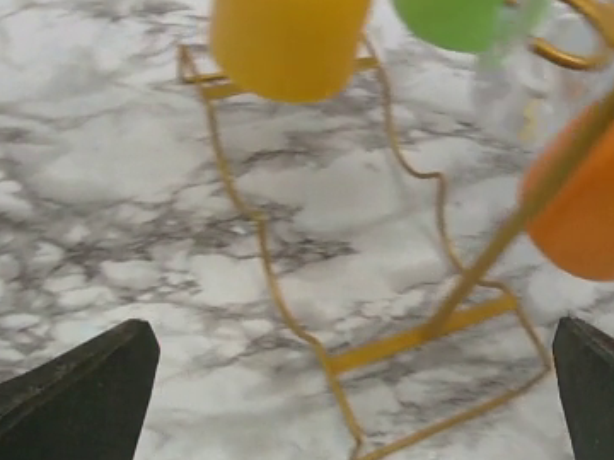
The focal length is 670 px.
<question>Estimate the camera's range to the spot at x=594, y=310.</question>
<answer>0.528 metres</answer>
<question>Which of the spot at x=121, y=130 and the spot at x=355, y=58 is at the front, depth-wise?</question>
<answer>the spot at x=355, y=58</answer>
<question>How much distance lies between the spot at x=585, y=299 and the spot at x=550, y=242, point to point?</question>
<answer>0.242 metres</answer>
<question>in the picture how much farther away the spot at x=241, y=341 is than the spot at x=550, y=242</question>
<answer>0.146 metres</answer>
